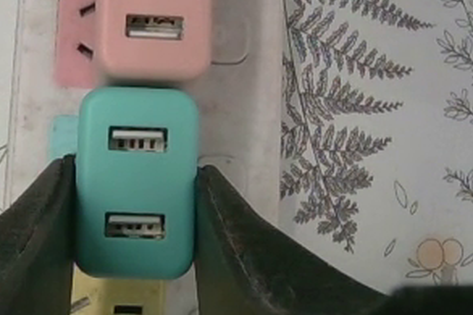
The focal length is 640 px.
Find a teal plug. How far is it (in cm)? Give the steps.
Location: (138, 131)
Opposite edges: (137, 88), (137, 278)
Apparent size = 278 - 88 = 190 px
Real size: about 3.9 cm
Distance from the camera = focal length * real size / apparent size = 640 * 3.9 / 190 = 13.1 cm
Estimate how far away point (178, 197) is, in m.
0.132
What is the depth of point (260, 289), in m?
0.075
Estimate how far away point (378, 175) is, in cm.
21.4
